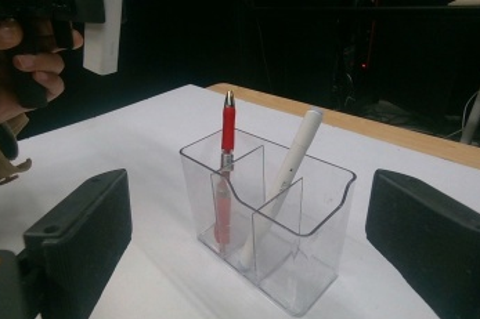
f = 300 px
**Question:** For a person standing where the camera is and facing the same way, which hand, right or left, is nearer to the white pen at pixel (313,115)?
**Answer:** right

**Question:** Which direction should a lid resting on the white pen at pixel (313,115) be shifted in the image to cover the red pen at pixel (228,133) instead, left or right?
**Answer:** left

